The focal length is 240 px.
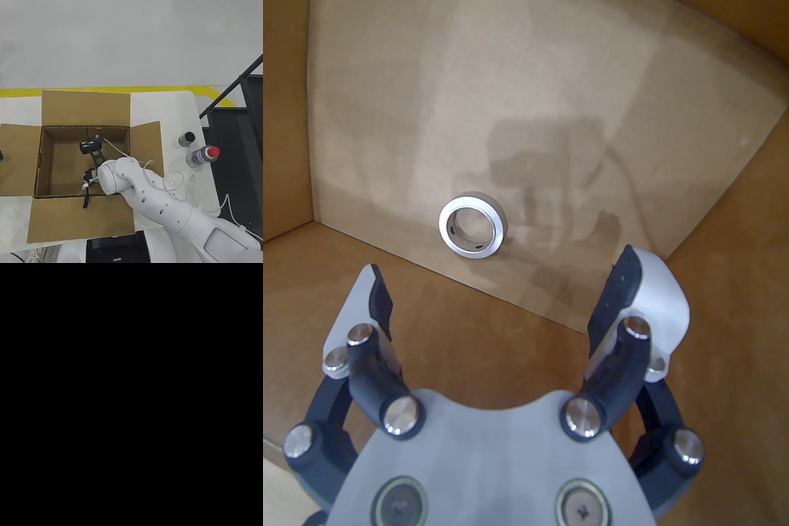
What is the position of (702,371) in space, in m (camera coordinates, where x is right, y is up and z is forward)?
(0.086, -0.053, 0.123)

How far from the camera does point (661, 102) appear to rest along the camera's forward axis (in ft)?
0.435

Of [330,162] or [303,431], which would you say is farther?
[330,162]

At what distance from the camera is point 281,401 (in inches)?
3.92

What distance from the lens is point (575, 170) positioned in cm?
15.6

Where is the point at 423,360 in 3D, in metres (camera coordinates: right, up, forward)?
(-0.068, -0.064, 0.149)

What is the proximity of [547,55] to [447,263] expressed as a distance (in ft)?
0.537

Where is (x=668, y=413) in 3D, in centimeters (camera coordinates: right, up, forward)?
(4.6, -4.8, 8.0)

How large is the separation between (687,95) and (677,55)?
0.021 m

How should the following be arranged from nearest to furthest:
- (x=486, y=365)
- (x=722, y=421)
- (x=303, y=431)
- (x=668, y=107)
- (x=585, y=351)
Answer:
(x=303, y=431) < (x=722, y=421) < (x=668, y=107) < (x=486, y=365) < (x=585, y=351)

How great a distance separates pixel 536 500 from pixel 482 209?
0.482ft

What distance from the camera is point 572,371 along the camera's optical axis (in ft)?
0.630

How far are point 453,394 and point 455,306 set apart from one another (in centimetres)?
7.0

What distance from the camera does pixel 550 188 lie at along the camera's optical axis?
163mm

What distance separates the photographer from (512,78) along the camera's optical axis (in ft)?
0.431

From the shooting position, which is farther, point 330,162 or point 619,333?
point 330,162

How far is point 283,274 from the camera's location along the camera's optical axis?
0.482ft

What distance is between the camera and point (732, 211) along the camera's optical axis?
144 millimetres

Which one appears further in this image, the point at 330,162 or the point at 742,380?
the point at 330,162

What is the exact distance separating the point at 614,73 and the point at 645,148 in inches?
1.78

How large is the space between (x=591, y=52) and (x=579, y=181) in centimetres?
6.9

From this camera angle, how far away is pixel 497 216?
6.50 inches

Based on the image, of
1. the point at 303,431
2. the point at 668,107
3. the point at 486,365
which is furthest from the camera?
the point at 486,365
